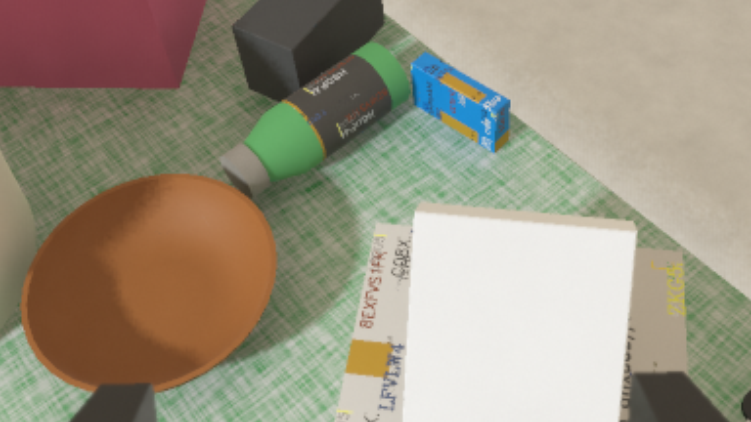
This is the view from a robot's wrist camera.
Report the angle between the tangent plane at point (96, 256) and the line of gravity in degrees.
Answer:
53
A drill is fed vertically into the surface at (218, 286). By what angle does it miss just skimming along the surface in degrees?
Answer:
89
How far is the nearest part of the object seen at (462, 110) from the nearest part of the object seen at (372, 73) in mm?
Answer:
5
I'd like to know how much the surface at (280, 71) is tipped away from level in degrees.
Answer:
90
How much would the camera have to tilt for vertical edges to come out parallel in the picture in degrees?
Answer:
54
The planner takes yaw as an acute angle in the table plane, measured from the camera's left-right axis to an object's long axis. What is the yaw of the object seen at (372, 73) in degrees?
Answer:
42
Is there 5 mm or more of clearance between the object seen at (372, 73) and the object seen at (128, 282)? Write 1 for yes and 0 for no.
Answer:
1
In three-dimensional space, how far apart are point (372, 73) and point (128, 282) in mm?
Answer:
182
